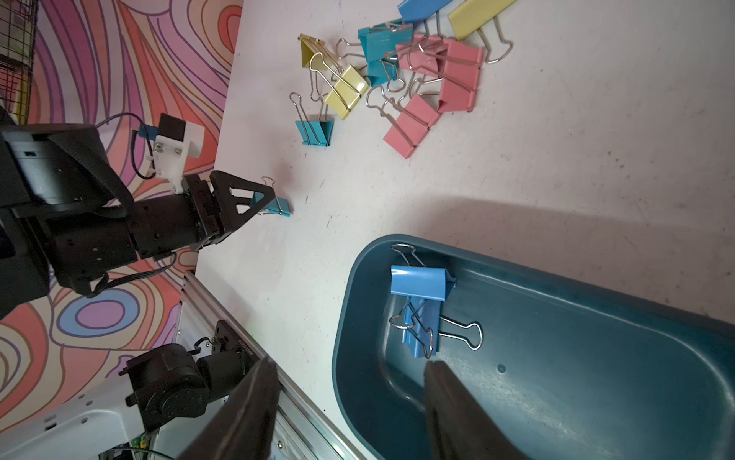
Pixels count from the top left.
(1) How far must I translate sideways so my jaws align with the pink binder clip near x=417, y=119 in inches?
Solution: 2.3 in right.
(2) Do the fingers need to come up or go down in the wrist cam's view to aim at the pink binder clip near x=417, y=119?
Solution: Up.
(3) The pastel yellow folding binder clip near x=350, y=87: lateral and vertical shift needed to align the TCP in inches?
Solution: 0.4 in left / 3.7 in up.
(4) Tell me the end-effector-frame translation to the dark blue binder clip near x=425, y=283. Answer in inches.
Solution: 2.3 in right / 2.0 in down / 4.6 in forward.
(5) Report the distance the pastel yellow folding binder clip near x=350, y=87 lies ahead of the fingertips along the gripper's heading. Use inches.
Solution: Around 11.6 in.
